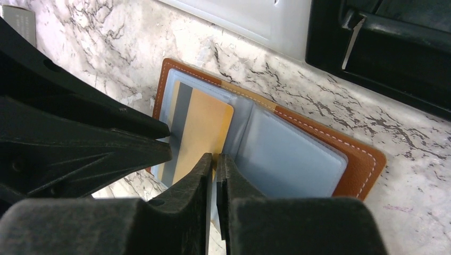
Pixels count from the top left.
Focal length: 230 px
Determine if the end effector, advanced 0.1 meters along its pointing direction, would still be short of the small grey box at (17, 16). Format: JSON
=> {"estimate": true}
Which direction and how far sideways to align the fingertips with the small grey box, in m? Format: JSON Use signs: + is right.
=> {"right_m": -0.265}
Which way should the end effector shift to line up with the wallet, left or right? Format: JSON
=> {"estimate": "right"}
